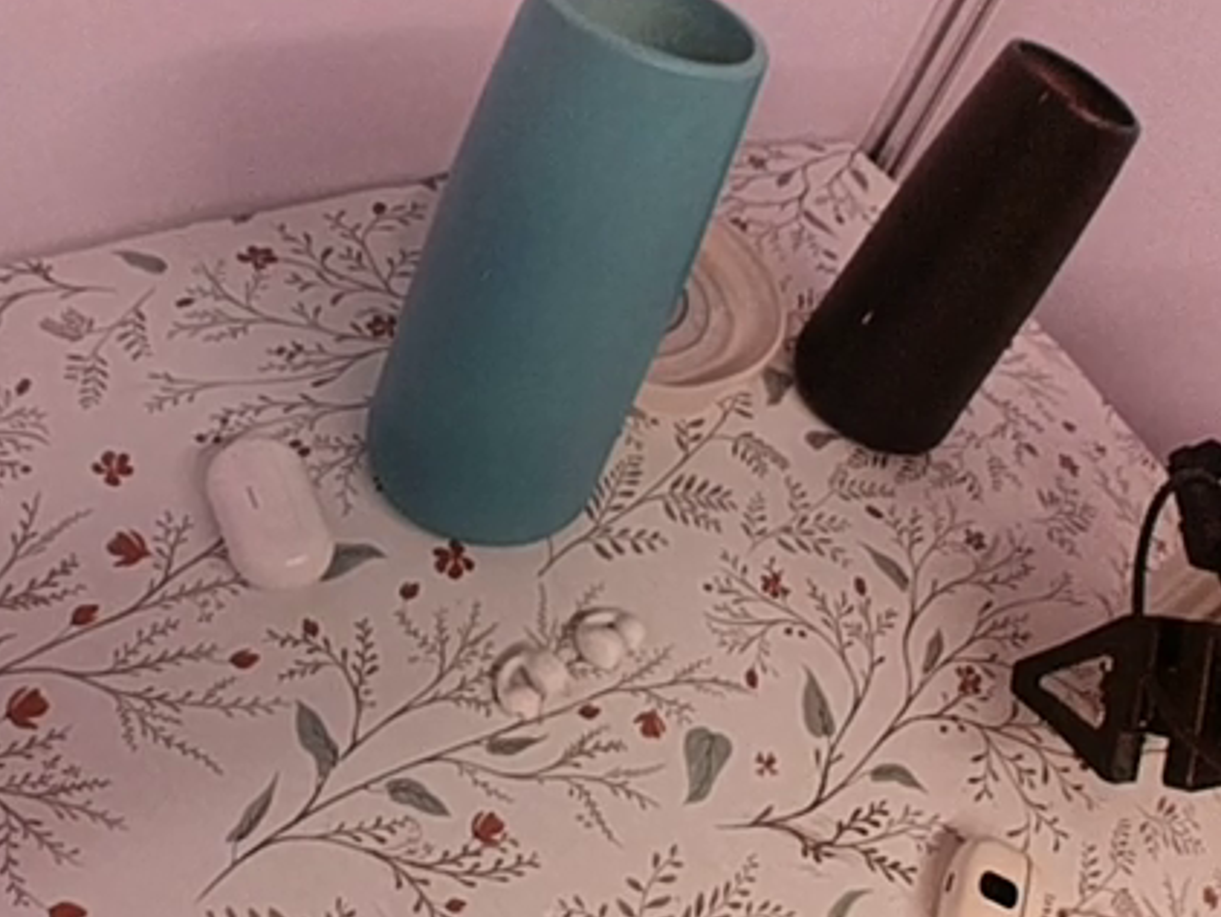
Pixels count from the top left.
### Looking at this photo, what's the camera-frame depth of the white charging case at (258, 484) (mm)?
Around 355 millimetres.

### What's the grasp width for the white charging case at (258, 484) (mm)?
Roughly 38 millimetres.

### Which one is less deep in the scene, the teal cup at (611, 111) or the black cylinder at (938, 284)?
It looks like the teal cup is nearer.

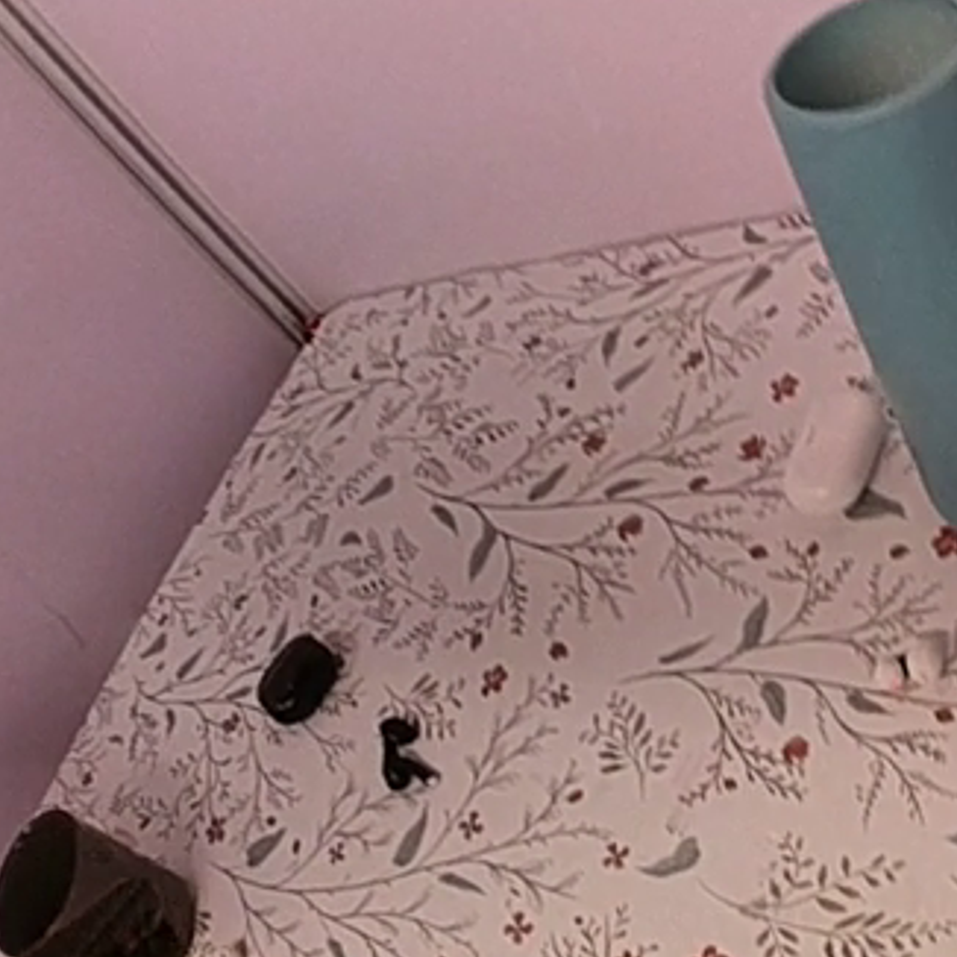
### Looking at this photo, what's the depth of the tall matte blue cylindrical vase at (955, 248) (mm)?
Around 277 millimetres.

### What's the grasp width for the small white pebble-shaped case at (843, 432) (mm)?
Roughly 37 millimetres.

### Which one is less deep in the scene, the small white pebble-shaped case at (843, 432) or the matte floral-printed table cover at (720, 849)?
It looks like the matte floral-printed table cover is nearer.

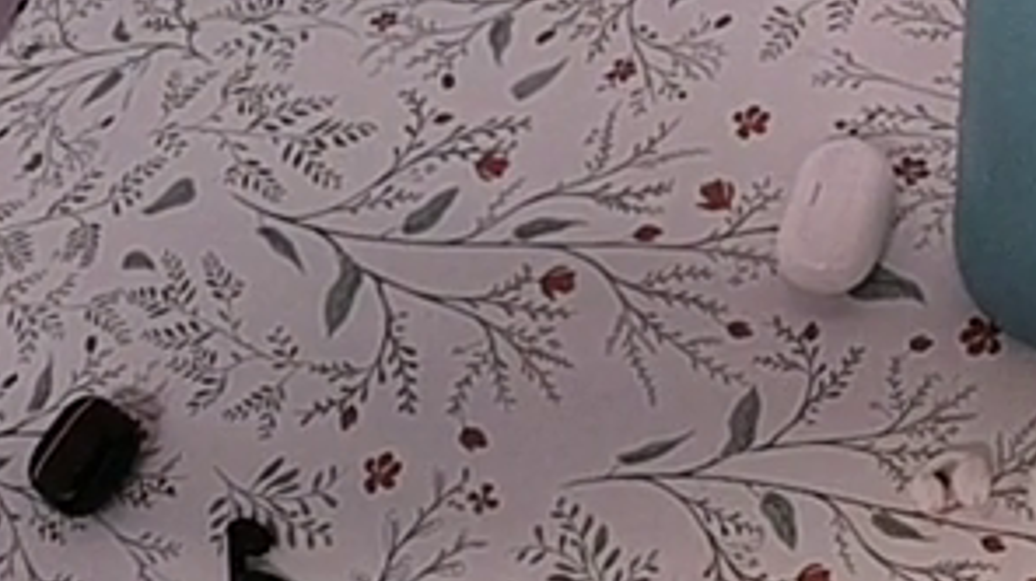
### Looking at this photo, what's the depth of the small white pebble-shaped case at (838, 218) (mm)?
Around 438 millimetres.

